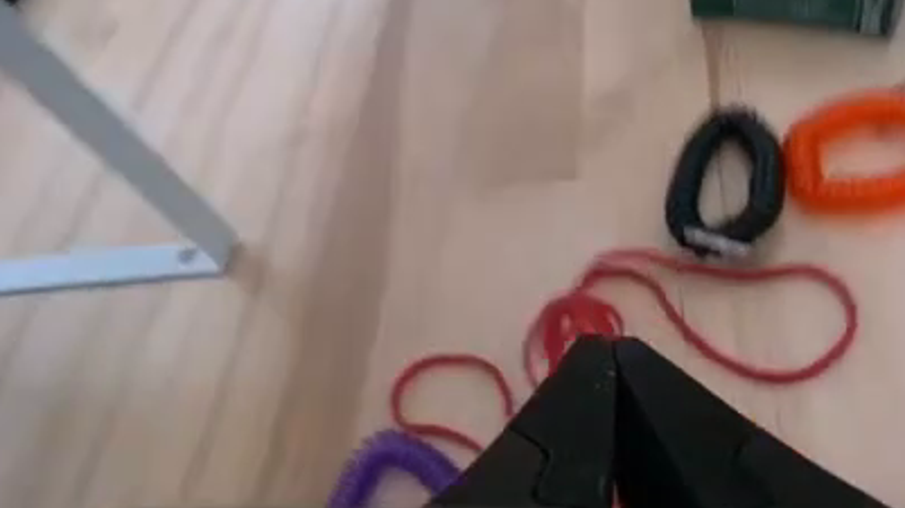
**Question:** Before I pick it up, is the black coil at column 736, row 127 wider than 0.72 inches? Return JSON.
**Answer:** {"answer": true}

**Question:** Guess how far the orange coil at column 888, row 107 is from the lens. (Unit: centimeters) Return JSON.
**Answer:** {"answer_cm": 22.5}

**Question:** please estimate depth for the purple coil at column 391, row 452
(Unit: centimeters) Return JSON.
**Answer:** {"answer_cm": 20.1}

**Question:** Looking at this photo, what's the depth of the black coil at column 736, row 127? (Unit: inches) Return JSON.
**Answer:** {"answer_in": 9.3}

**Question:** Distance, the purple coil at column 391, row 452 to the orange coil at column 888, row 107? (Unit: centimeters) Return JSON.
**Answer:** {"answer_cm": 18.1}

